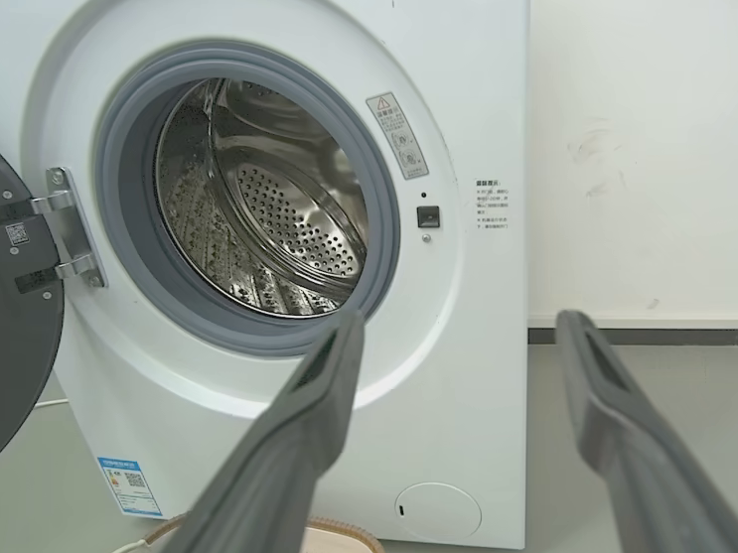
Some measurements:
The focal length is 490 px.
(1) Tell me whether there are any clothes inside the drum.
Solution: No, the drum looks empty.
(2) Is the white wall at (693, 124) nearer to the camera than the spot at pixel (275, 55), or the other way round?
Solution: The spot at pixel (275, 55)
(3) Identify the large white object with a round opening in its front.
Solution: It is a front-loading washing machine.
(4) Could you estimate how far the spot at pixel (506, 385) is from the camera?
Solution: 51.6 centimetres
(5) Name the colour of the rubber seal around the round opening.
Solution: Grey.
